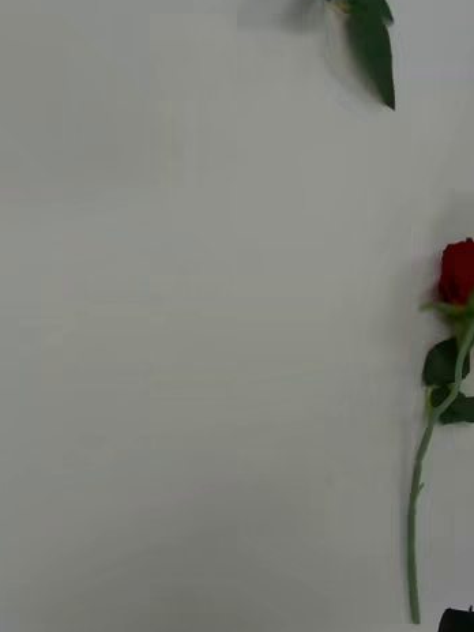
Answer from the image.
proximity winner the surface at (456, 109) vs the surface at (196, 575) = the surface at (196, 575)
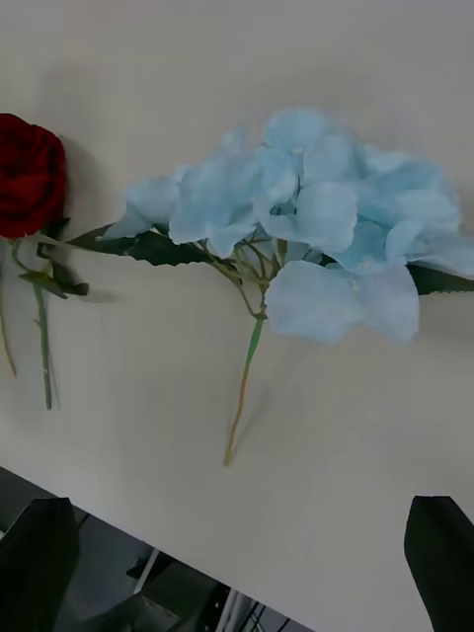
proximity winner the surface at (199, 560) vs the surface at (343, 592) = the surface at (343, 592)
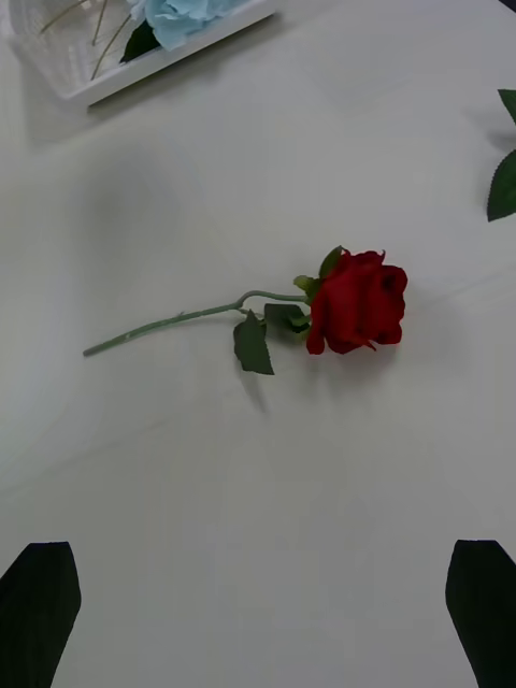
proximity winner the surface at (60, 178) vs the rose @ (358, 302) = the rose @ (358, 302)
